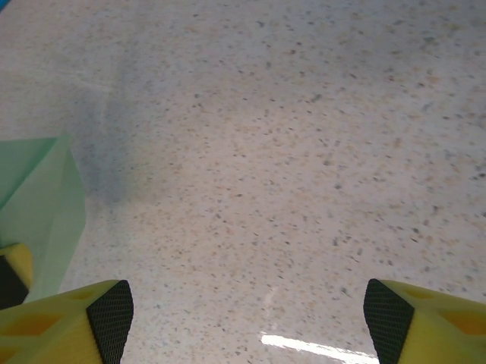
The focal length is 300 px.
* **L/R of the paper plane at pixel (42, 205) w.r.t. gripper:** Left.
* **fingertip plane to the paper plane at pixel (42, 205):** 0.158 m.
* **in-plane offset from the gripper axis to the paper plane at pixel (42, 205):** 0.182 m to the left, 0.061 m down.
